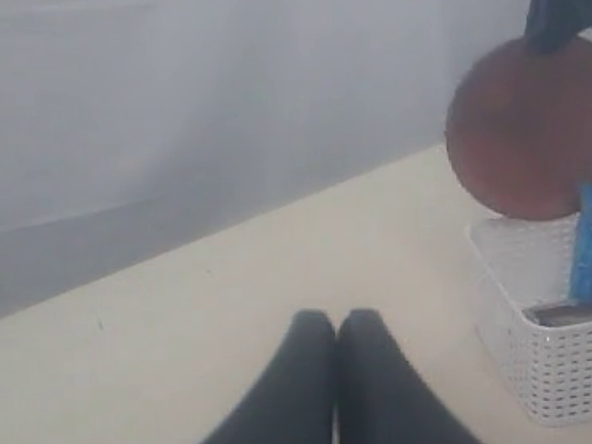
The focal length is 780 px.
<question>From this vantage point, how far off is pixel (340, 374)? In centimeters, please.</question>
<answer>9.6 cm</answer>
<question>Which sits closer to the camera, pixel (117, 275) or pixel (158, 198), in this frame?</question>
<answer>pixel (117, 275)</answer>
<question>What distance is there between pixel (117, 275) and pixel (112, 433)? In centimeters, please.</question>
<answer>20.5 cm</answer>
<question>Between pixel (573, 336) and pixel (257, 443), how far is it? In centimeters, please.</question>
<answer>43.1 cm</answer>
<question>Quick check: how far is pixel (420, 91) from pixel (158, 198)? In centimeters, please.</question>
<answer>44.2 cm</answer>
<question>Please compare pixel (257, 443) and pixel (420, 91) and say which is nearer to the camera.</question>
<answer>pixel (257, 443)</answer>
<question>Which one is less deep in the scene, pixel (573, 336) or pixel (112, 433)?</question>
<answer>pixel (573, 336)</answer>
